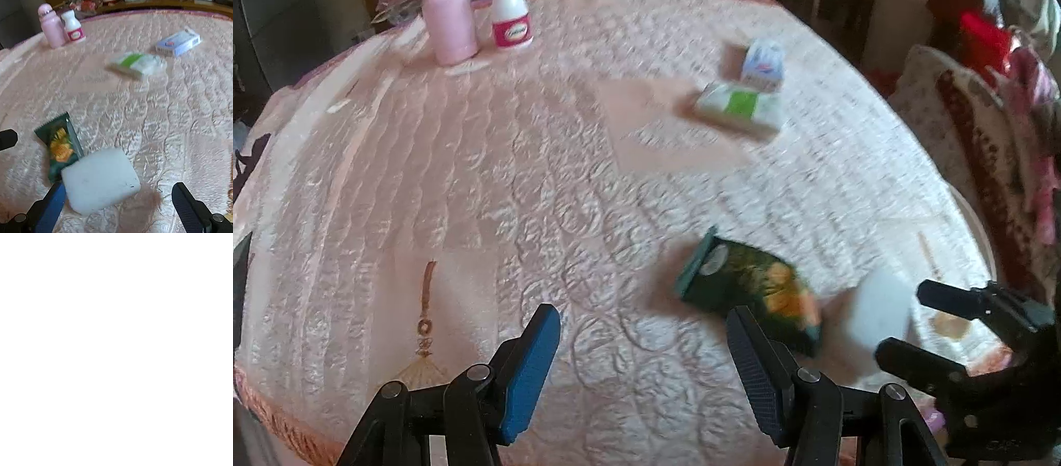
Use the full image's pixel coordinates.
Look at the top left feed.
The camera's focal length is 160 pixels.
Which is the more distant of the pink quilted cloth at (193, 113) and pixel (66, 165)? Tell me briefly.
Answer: The pink quilted cloth at (193, 113) is further away.
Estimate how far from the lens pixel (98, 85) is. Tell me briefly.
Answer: About 25.6 centimeters.
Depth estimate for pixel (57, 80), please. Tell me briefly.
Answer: Somewhere near 31.0 centimeters.
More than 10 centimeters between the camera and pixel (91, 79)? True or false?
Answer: True
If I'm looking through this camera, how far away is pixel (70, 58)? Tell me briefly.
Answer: It's 37.5 centimeters away.
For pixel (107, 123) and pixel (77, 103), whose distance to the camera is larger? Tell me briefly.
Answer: Pixel (77, 103) is further.
